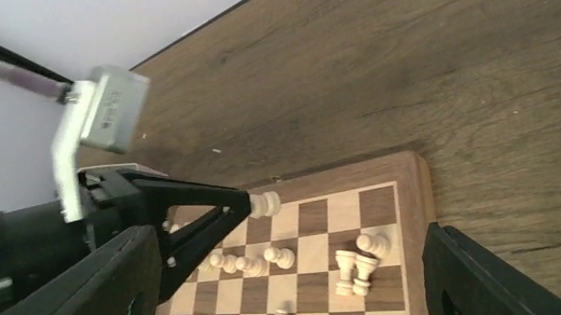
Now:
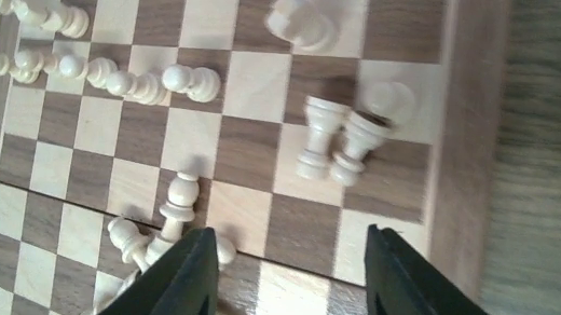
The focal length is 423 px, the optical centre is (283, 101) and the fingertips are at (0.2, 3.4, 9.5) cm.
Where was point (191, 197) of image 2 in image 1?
out of view
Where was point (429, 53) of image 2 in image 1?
[391, 218]
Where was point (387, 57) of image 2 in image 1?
[373, 225]
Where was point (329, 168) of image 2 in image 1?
[352, 288]
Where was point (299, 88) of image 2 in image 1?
[333, 250]
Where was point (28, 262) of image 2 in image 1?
out of view
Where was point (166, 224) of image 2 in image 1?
out of view
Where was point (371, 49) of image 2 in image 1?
[364, 222]
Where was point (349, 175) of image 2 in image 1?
[363, 289]
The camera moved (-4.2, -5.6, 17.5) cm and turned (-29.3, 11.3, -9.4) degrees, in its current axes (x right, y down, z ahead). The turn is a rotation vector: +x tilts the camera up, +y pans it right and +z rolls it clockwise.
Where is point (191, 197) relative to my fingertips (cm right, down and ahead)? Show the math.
In image 1: out of view, so can't triangulate
Estimated depth: about 18.5 cm
Right of the camera = (x - centre x) * depth / focal length = (191 - 283) * 18.5 / 423 = -4.0 cm
Down from the camera = (y - centre y) * depth / focal length = (197 - 101) * 18.5 / 423 = 4.2 cm
Offset = (right, down, depth) - fingertips = (-4.0, 4.2, 18.5) - (0.2, 3.4, 9.5) = (-4.2, 0.8, 9.0) cm
Between the fingers? no
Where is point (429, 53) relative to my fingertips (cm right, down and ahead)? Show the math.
In image 1: (391, 218)
Lens distortion: small
Without the rotation = (391, 218) rotated by (29.3, -11.3, 9.4) degrees = (301, 6)
Disparity in x = 301 - 429 = -128 px
Pixels from centre = 301 - 283 = 18 px
Depth = (focal length * move right - pixels from centre * move ahead) / disparity = (423 * (-4.2) - 18 * 17.5) / (-128) = (-1776.6 - 315) / (-128) = -2091.6 / (-128) = 16.3 cm
Right of the camera = (x - centre x) * depth / focal length = (429 - 283) * 16.3 / 423 = 5.6 cm
Down from the camera = (y - centre y) * depth / focal length = (53 - 101) * 16.3 / 423 = -1.8 cm
Offset = (right, down, depth) - fingertips = (5.6, -1.8, 16.3) - (0.2, 3.4, 9.5) = (5.4, -5.2, 6.8) cm
Between the fingers? no
